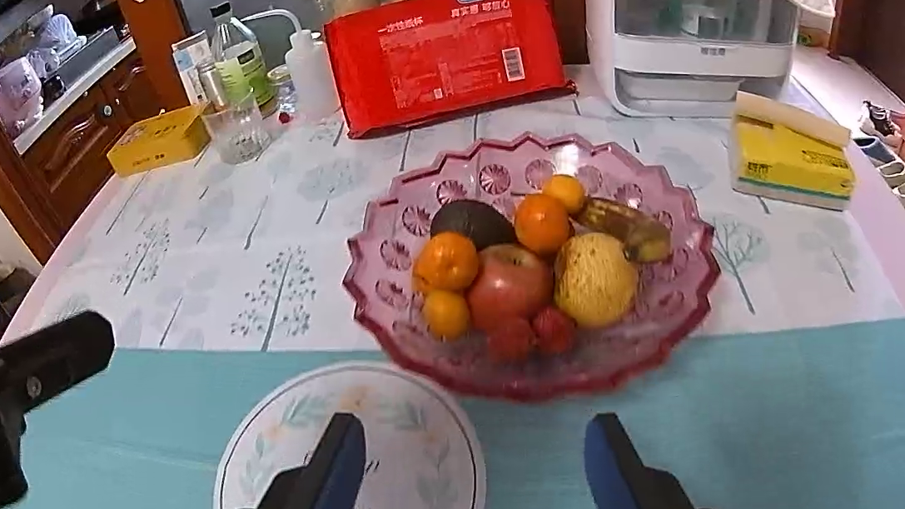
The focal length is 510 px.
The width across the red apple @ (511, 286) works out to 6.4 cm.
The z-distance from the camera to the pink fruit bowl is 46.5 cm.
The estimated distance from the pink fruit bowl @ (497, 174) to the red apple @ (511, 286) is 14.9 cm.
